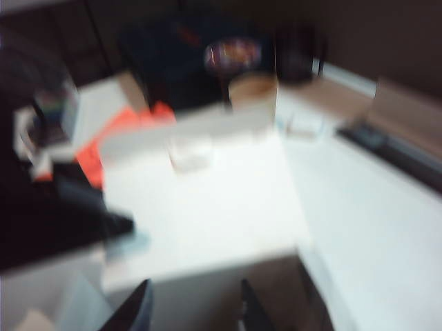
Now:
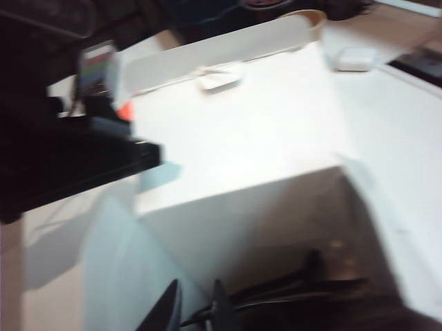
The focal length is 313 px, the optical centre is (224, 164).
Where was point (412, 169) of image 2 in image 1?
[354, 231]
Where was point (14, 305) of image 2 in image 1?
out of view
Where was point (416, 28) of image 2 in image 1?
[356, 100]
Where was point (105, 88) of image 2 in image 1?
[63, 132]
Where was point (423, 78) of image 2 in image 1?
[362, 146]
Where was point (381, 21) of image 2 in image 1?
[327, 90]
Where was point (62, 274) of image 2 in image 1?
out of view
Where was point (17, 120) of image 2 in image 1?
out of view
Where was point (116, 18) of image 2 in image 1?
[75, 53]
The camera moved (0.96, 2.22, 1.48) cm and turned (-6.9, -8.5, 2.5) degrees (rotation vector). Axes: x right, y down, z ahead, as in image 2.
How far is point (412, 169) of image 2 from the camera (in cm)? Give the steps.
Same point in image 1: (354, 231)
Lens distortion: small
Without the rotation = (354, 231) rotated by (6.9, 8.5, -2.5) degrees = (412, 189)
Disparity in y = 189 - 169 = 20 px
Pixels from centre = 189 - 164 = 25 px
Depth = (focal length * move down - pixels from centre * move ahead) / disparity = (313 * 2.22 - 25 * 1.48) / 20 = (694.86 - 37) / 20 = 657.86 / 20 = 32.9 cm
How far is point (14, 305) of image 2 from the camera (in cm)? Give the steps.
Same point in image 1: out of view, so can't triangulate
Estimated depth ~ 36.1 cm
